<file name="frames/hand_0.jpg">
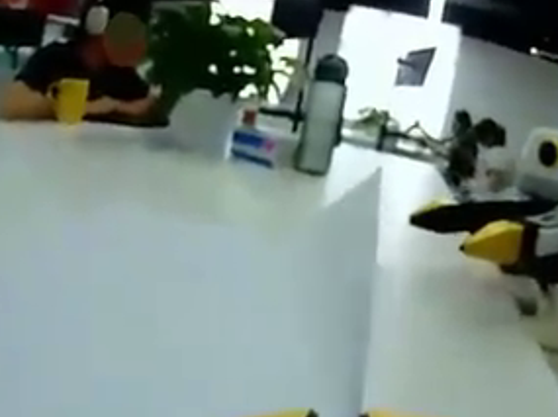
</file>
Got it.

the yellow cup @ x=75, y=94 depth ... 1.020 m
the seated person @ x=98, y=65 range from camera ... 1.145 m
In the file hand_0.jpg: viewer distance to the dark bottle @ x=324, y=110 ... 0.781 m
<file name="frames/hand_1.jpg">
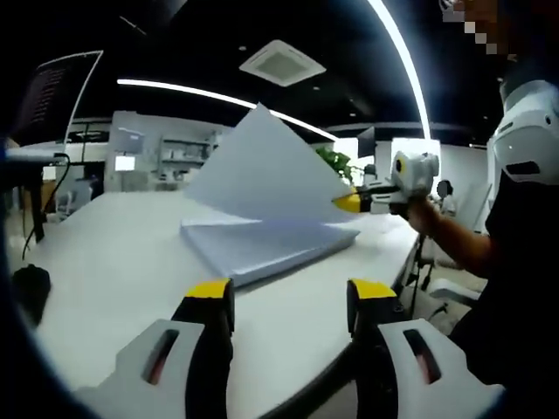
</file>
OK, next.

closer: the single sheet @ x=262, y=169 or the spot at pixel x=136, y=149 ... the single sheet @ x=262, y=169
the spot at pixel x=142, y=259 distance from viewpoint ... 0.183 m
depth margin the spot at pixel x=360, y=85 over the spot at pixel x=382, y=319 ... 2.794 m
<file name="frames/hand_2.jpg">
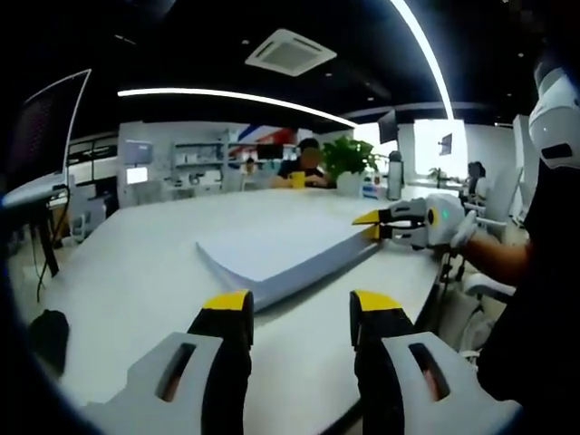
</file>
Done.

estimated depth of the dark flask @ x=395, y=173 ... 0.789 m
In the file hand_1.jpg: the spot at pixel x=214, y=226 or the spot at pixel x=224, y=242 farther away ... the spot at pixel x=214, y=226
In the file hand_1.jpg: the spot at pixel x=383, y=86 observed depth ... 2.690 m
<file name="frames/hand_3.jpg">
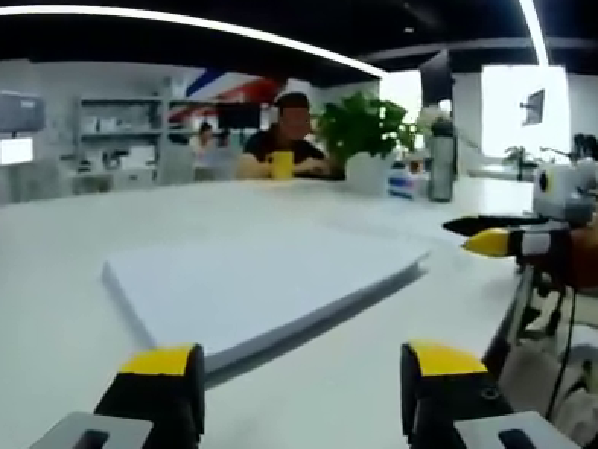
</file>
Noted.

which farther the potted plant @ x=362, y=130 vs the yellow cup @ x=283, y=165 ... the yellow cup
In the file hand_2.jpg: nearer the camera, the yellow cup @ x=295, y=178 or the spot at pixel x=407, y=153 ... the yellow cup @ x=295, y=178
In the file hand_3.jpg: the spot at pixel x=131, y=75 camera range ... 4.454 m
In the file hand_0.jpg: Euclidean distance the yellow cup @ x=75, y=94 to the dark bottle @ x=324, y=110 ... 0.707 m
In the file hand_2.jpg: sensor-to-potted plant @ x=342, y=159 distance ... 0.905 m
